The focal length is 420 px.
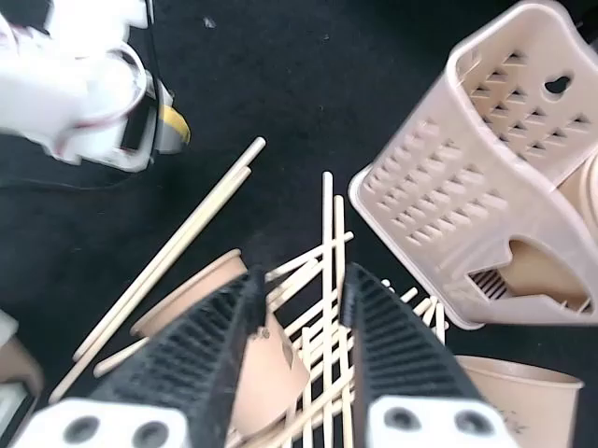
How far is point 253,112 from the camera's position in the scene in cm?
32.4

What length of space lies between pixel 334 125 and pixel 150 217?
15.4cm

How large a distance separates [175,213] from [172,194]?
0.54 inches

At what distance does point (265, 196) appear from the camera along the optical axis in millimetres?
310

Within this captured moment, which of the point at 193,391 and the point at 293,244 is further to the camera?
the point at 293,244

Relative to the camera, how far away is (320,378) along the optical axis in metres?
0.29

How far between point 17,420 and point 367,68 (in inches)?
13.73

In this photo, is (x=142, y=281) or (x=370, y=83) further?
(x=370, y=83)

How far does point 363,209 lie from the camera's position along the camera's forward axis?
12.59 inches

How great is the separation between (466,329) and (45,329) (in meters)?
0.29

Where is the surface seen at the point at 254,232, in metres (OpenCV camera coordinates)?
(-0.028, 0.011, 0.303)

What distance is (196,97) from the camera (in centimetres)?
32.0

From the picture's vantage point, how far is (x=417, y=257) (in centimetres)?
30.4

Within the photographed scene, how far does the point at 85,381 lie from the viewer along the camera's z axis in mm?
270

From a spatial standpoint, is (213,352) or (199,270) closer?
(213,352)

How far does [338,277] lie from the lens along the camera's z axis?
0.30 meters

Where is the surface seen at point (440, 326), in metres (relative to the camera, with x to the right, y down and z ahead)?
(0.105, 0.077, 0.305)
